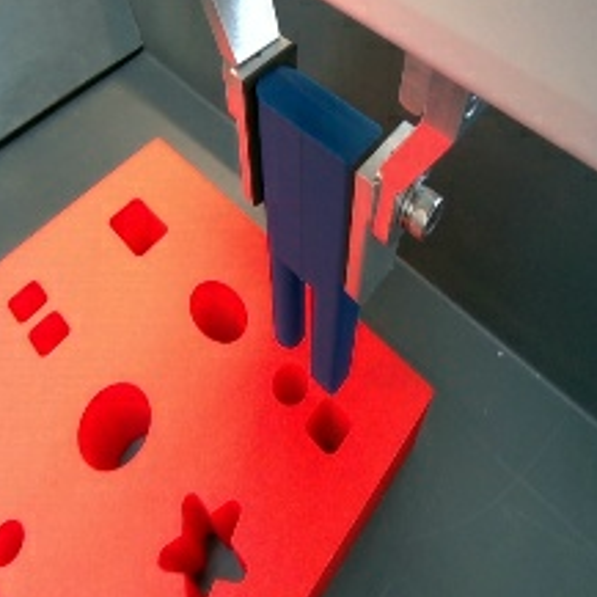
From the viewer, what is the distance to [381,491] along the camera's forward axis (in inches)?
8.46

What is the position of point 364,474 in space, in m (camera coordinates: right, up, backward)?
(0.031, -0.061, -0.197)

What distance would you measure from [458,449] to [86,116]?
38.2 cm

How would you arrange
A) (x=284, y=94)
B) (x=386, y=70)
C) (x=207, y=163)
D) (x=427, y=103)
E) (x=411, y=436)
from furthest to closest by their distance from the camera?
(x=207, y=163) > (x=386, y=70) > (x=411, y=436) > (x=284, y=94) > (x=427, y=103)

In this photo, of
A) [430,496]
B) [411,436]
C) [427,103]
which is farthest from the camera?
[430,496]

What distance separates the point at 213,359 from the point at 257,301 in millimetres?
36

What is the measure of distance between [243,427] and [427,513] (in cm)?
11.1

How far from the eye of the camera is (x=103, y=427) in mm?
226

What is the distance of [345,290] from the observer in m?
0.145

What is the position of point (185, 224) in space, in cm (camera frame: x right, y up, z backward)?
(-7.1, 3.5, -26.9)

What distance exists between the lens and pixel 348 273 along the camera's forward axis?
0.135 m

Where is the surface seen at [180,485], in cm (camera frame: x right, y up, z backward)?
(-5.4, -6.5, -19.5)

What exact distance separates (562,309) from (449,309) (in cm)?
6.9

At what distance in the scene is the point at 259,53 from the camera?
5.16 inches

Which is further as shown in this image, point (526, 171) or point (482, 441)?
point (482, 441)

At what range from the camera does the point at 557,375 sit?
0.873 feet

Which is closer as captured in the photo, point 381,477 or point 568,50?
point 568,50

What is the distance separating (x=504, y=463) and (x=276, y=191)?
0.194 m

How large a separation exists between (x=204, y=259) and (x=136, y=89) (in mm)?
236

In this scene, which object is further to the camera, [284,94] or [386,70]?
[386,70]

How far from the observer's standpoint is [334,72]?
29.6 centimetres

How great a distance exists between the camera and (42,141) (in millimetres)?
386

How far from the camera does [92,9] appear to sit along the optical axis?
0.423 m
